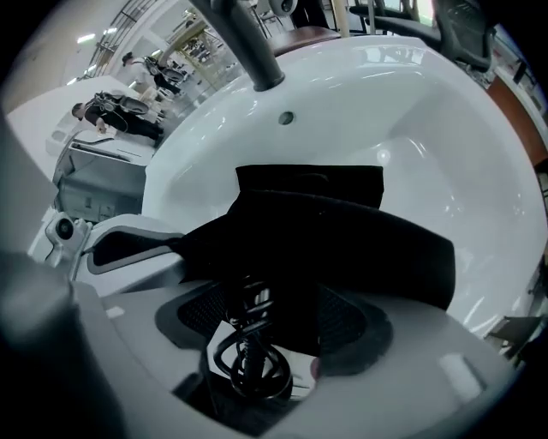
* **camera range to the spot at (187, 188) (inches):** 7.9
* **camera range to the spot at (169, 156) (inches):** 7.8
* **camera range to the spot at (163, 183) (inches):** 7.9
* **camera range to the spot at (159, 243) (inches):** 3.2
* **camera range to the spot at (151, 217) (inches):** 8.4
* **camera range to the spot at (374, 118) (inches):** 5.1
